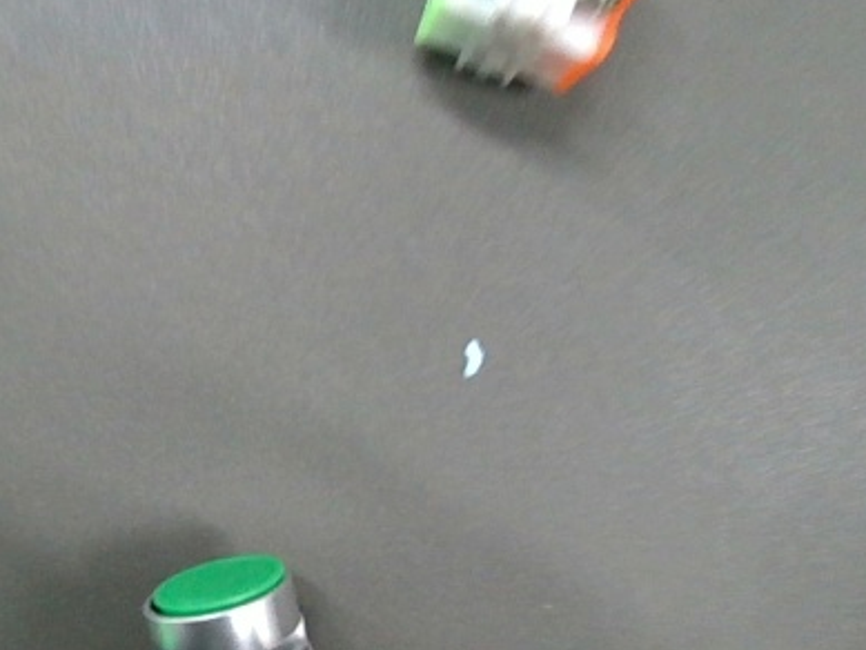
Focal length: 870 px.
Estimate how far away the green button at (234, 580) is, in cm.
15.4
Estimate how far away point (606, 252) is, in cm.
17.1
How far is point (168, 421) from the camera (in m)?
0.174
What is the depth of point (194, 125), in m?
0.166
